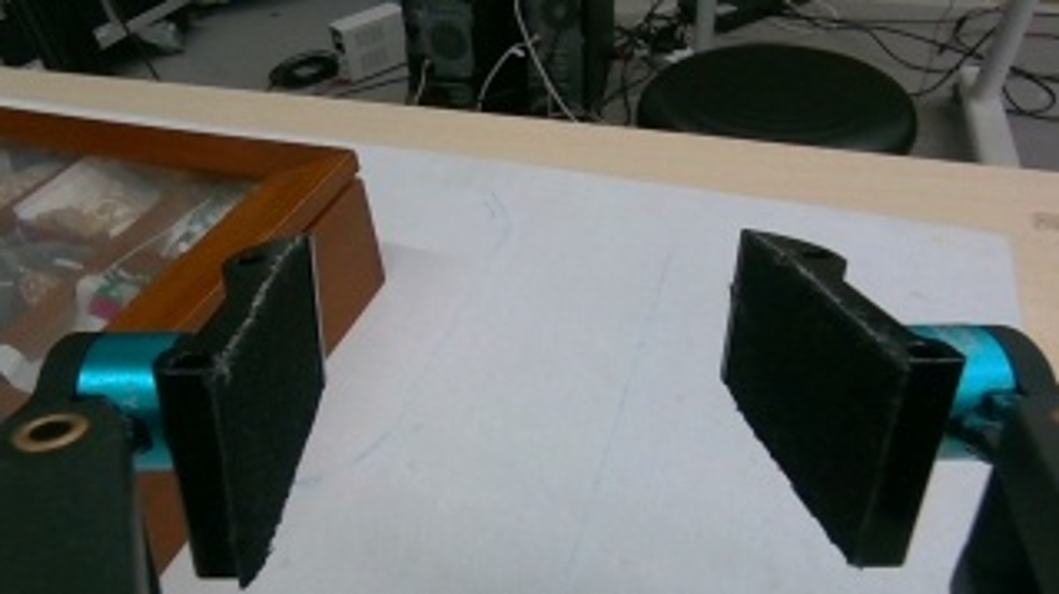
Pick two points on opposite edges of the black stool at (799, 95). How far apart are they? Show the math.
Real span ≈ 29.6 cm
Opposite edges: (651, 80), (915, 107)
Span in pixels = √((915 - 651)² + (107 - 80)²) = 265 px
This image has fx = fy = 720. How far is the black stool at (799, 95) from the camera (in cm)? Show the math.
Distance from the camera = focal length · real span / span in pixels = 720 · 29.6 / 265 = 80.4 cm
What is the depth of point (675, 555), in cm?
20.3
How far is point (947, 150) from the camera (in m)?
1.472
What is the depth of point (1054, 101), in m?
1.562
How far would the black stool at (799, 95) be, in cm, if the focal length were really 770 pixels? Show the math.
Distance from the camera = focal length · real span / span in pixels = 770 · 29.6 / 265 = 86.0 cm
